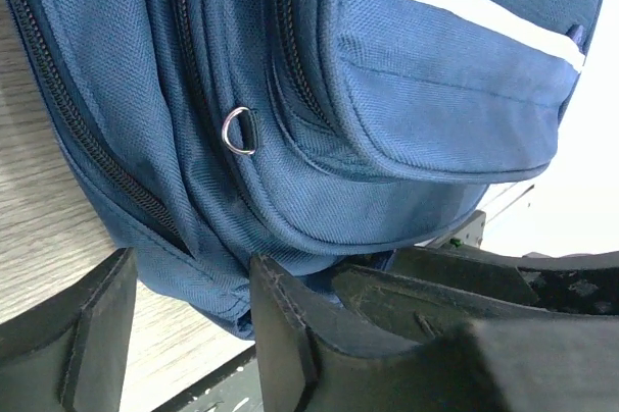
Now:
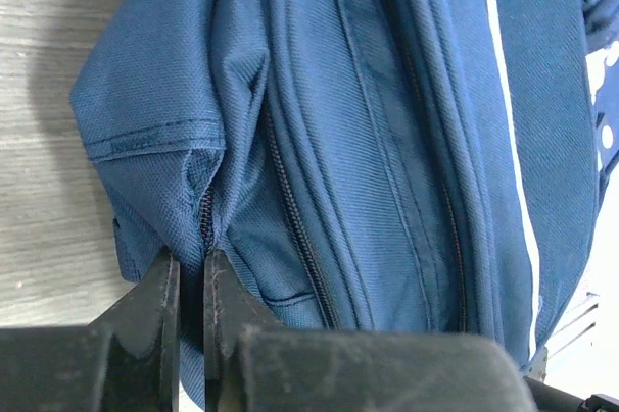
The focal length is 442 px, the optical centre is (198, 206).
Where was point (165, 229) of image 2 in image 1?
moved
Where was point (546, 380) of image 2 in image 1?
[482, 245]
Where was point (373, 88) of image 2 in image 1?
out of view
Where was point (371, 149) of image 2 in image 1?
out of view
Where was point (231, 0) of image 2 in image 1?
out of view
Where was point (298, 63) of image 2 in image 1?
out of view
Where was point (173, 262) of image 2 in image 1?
on the gripper
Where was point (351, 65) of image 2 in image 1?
out of view
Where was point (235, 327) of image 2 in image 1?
on the gripper
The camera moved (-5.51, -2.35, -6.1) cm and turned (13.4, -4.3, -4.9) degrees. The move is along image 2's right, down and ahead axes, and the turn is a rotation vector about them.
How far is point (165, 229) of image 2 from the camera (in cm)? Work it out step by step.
Match in image 1: it moved, so can't triangulate
Depth by eye ~ 12.5 cm
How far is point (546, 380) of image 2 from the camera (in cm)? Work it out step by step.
Match in image 1: (482, 245)
Lens distortion: small
Without the rotation = (482, 245) rotated by (-13.4, 4.3, 4.9) degrees = (541, 388)
Parallax in y = 388 - 380 = 8 px, too small to triangulate
Depth by eye ~ 55.5 cm
